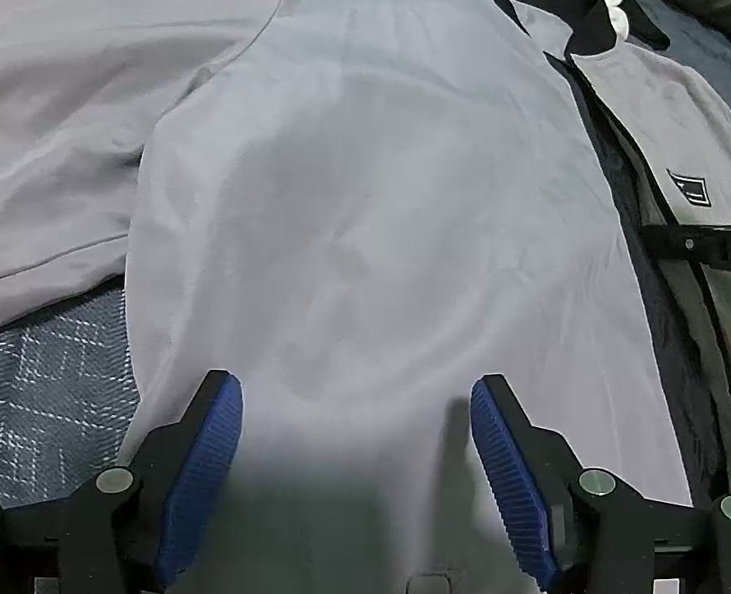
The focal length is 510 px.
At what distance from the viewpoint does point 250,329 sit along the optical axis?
0.131 metres

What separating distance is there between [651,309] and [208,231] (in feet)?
0.710

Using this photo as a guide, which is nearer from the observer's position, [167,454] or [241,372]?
[167,454]

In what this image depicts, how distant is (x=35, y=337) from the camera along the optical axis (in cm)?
12.1

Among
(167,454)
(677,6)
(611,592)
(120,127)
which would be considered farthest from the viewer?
(677,6)

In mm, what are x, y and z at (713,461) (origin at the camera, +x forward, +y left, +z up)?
(197, -172, -86)

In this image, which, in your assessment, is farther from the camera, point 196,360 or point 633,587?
point 196,360

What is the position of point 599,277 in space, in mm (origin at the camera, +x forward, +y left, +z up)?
(214, -108, 7)

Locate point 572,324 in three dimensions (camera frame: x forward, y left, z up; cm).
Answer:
(19.0, -8.3, -1.3)

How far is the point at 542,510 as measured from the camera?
0.247 feet

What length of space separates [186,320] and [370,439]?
0.057m

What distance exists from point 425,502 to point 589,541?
2.66 inches

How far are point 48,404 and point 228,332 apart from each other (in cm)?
5.6

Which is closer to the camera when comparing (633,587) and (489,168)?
(633,587)

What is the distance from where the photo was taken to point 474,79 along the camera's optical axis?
236 mm

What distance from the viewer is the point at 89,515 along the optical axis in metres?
0.065

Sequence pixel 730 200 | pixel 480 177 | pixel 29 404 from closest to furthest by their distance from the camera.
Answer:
1. pixel 29 404
2. pixel 480 177
3. pixel 730 200

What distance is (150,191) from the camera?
13.1cm

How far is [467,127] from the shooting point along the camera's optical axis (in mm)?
210

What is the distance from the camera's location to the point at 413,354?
15.0 cm

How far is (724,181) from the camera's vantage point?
1.120 ft

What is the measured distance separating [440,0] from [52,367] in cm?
28.3

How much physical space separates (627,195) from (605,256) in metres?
0.073
